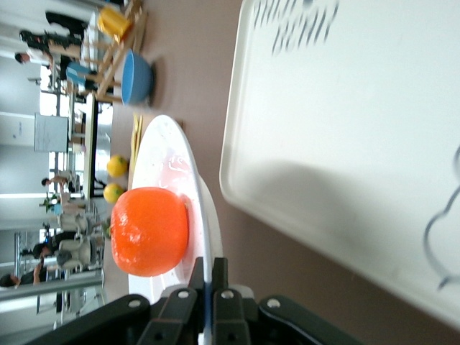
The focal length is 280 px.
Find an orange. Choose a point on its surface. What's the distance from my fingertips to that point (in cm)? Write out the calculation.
Where the fingertips would meet: at (213, 274), depth ≈ 16.4 cm
Orange: at (149, 224), depth ≈ 19.5 cm
Ahead = object depth - fingertip depth = 19.5 - 16.4 = 3.1 cm
Right of the fingertips ≈ -4.7 cm
Down from the fingertips ≈ -2.4 cm
Straight-line distance = √(ahead² + right² + down²) = √(3.1² + (-4.7)² + (-2.4)²) = 6.1 cm
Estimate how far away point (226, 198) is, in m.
0.364
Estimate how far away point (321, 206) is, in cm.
24.5
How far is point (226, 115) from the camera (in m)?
0.388
